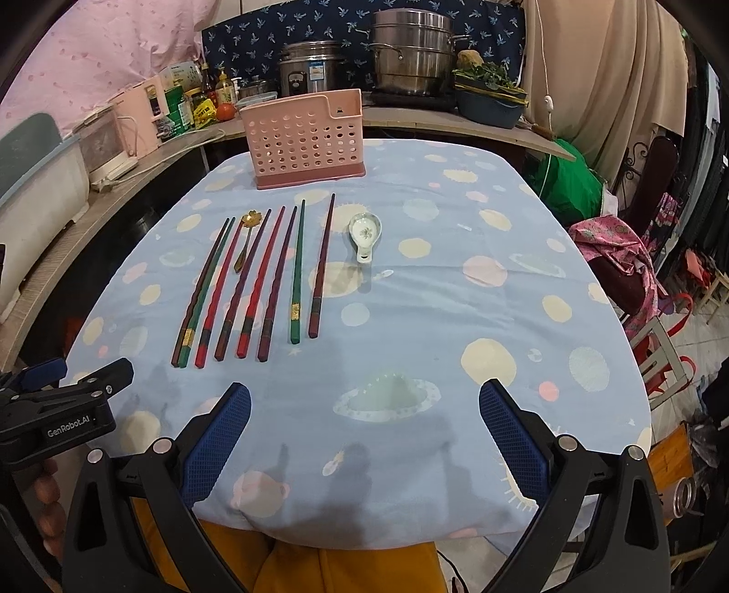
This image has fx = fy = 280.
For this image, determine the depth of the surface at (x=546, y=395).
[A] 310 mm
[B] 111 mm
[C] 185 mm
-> [C]
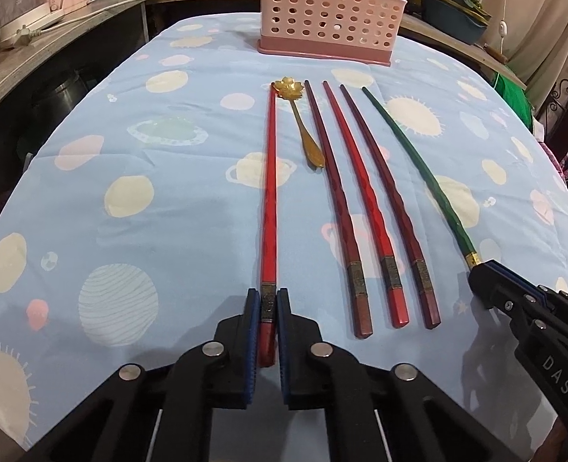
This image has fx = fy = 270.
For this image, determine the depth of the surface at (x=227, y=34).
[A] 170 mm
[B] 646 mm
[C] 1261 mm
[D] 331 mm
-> [D]
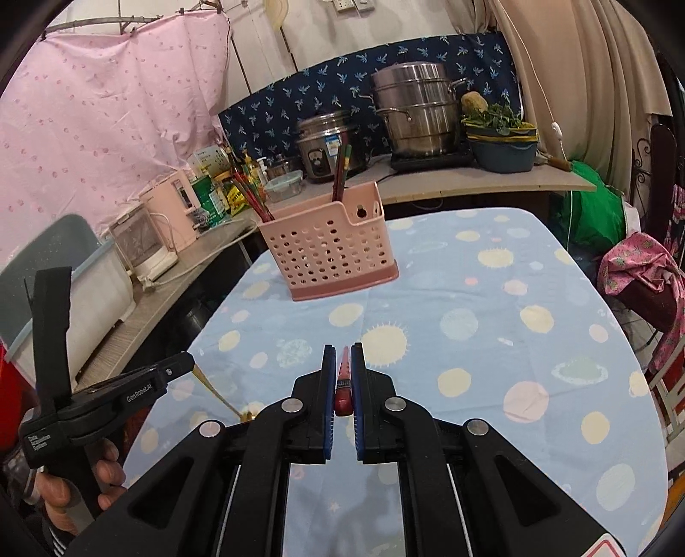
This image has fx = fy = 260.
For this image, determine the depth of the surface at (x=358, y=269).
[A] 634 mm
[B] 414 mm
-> [B]
